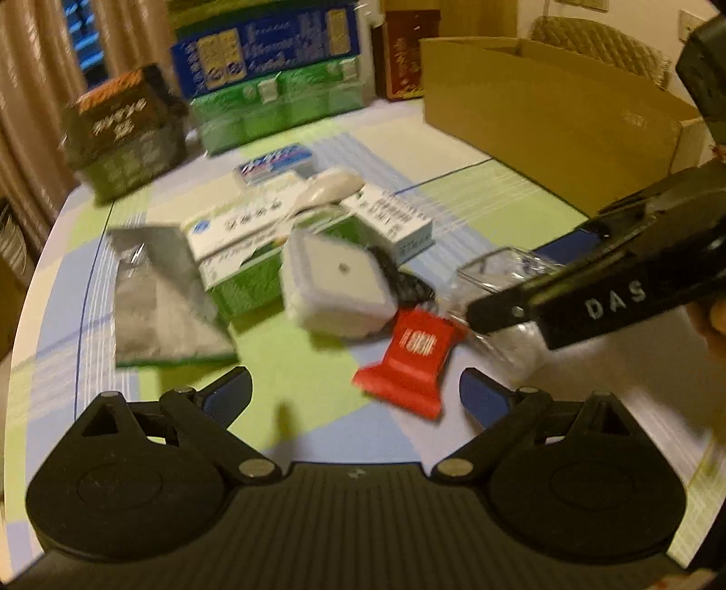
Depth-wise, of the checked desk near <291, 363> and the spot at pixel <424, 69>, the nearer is the checked desk near <291, 363>.
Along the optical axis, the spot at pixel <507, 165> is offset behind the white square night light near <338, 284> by 6 inches.
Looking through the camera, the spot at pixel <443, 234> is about 11 inches away.
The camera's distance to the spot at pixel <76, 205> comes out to 17 inches.
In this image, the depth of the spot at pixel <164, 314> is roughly 8 inches.
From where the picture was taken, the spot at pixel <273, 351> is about 8 inches away.
